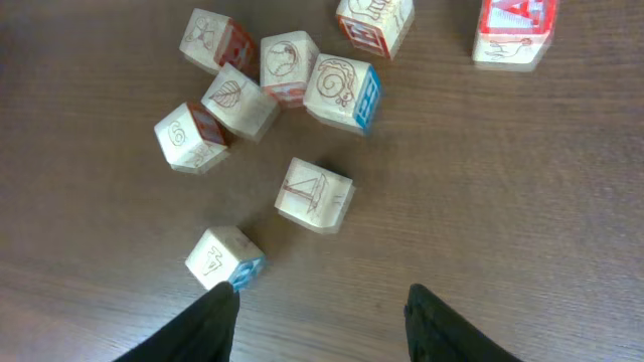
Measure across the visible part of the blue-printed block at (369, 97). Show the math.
True size: about 3.1 cm
Endpoints: (360, 126), (377, 74)
Apparent size = sqrt((377 - 360)^2 + (126 - 74)^2) = 55 px
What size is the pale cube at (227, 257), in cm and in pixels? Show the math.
True size: about 3.8 cm
Endpoints: (201, 283), (247, 238)
Apparent size = sqrt((247 - 201)^2 + (283 - 238)^2) = 64 px
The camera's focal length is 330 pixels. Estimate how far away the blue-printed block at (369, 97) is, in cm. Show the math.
Depth = focal length * true size / apparent size = 330 * 3.1 / 55 = 18.6 cm
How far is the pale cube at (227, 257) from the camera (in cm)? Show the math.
Depth = focal length * true size / apparent size = 330 * 3.8 / 64 = 19.6 cm
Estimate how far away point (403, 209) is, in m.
0.19
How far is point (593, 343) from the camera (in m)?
0.15
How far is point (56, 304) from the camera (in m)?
0.28
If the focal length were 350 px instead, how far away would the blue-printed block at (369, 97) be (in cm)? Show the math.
Depth = focal length * true size / apparent size = 350 * 3.1 / 55 = 19.7 cm
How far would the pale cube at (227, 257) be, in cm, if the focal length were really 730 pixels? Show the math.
Depth = focal length * true size / apparent size = 730 * 3.8 / 64 = 43.3 cm
